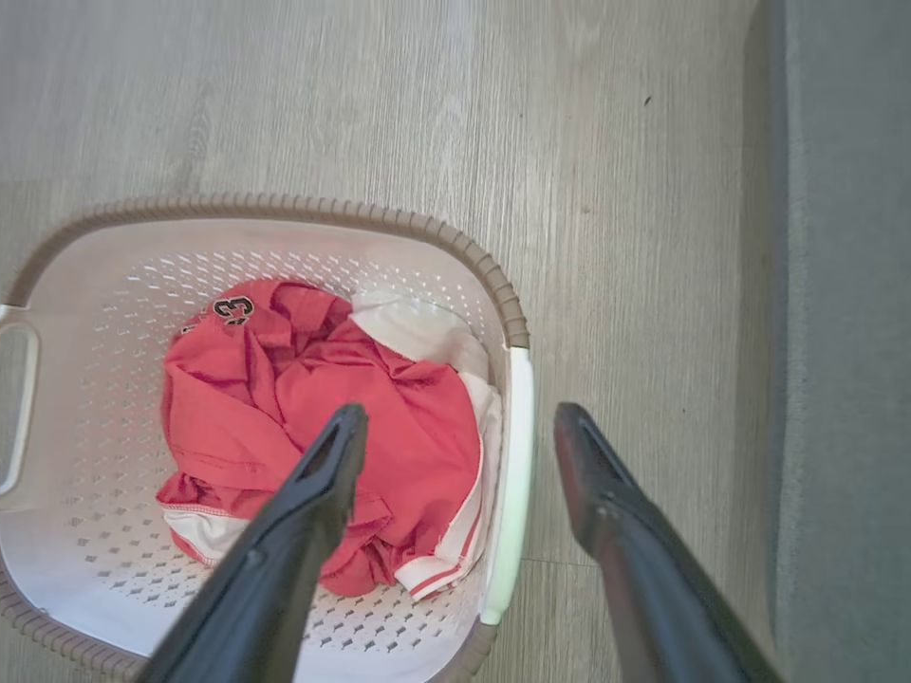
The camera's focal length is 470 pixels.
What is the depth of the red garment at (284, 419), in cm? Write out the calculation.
Physical size ≈ 21.6 cm
Opposite edges: (165, 360), (459, 505)
Apparent size = √((459 - 165)² + (505 - 360)²) = 328 px
Distance from the camera = focal length · physical size / apparent size = 470 · 21.6 / 328 = 31.0 cm
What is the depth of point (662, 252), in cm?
36.2
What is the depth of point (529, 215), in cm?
38.6
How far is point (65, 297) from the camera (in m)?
0.278
